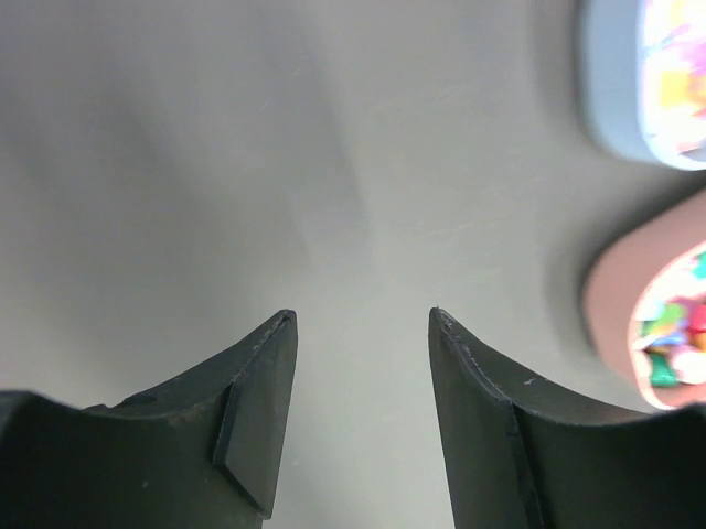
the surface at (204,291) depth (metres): 0.198
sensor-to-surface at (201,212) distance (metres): 0.186
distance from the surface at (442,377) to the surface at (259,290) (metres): 0.110
